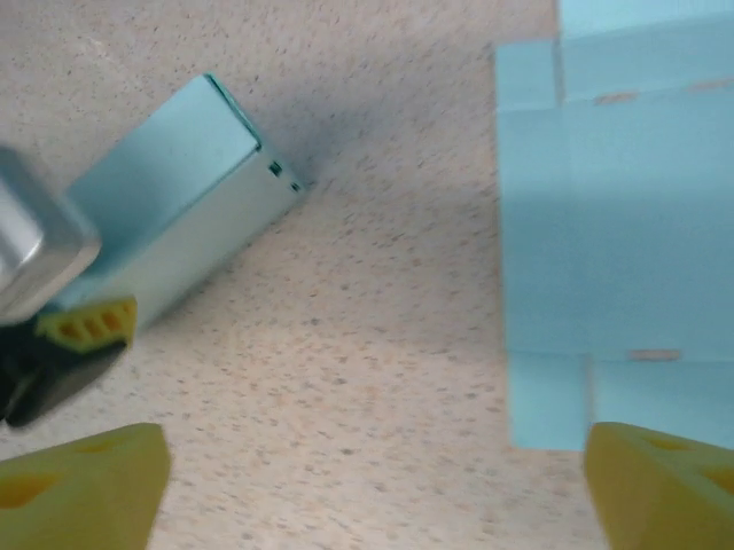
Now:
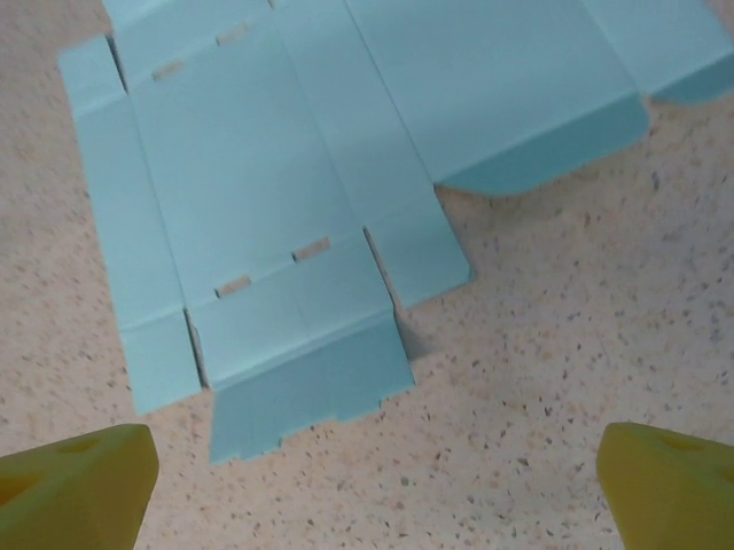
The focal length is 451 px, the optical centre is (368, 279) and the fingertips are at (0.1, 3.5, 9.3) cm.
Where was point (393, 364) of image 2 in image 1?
out of view
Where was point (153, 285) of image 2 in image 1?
[551, 317]
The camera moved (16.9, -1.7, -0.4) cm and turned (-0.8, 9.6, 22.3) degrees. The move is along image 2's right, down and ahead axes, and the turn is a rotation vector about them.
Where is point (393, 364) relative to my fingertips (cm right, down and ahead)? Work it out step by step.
In image 1: out of view, so can't triangulate
Depth ≈ 19.2 cm
Right of the camera = (x - centre x) · depth / focal length = (393 - 368) · 19.2 / 451 = 1.1 cm
Down from the camera = (y - centre y) · depth / focal length = (364 - 279) · 19.2 / 451 = 3.6 cm
Offset = (right, down, depth) - fingertips = (1.1, 3.6, 19.2) - (0.1, 3.5, 9.3) = (1.0, 0.1, 9.9) cm
Between the fingers? no
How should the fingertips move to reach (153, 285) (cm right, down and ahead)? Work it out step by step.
In image 1: (551, 317)
Lens distortion: small
Without the rotation = (551, 317) rotated by (0.8, -9.6, -22.3) degrees = (469, 255)
Disparity in x = 469 - 153 = 316 px
Pixels from centre = 469 - 368 = 101 px
Depth = (focal length · move right - pixels from centre · move ahead) / disparity = (451 · 16.9 - 101 · (-0.4)) / 316 = (7621.9 - (-40.4)) / 316 = 7662.3 / 316 = 24.2 cm
Right of the camera ≈ -11.7 cm
Down from the camera ≈ 0.3 cm
Offset = (right, down, depth) - fingertips = (-11.7, 0.3, 24.2) - (0.1, 3.5, 9.3) = (-11.8, -3.2, 14.9) cm
Between the fingers? no
